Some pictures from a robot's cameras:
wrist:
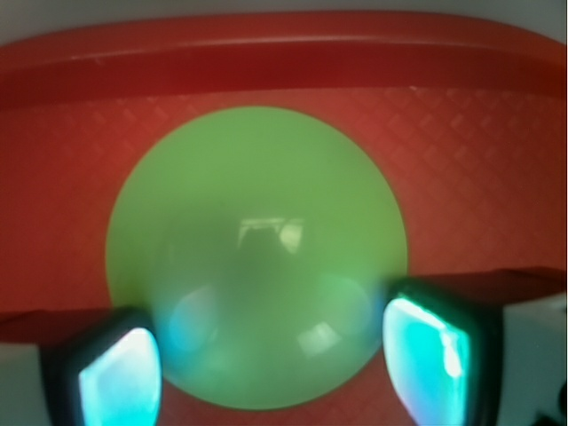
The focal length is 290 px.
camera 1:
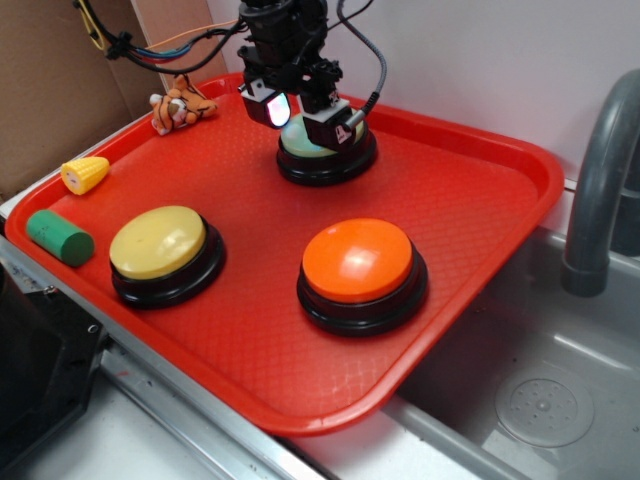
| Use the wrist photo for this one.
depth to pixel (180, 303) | 0.087 m |
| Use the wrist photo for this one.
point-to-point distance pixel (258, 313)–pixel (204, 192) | 0.040 m |
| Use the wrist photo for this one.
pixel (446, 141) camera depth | 0.102 m |
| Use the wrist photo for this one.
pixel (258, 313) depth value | 0.087 m |
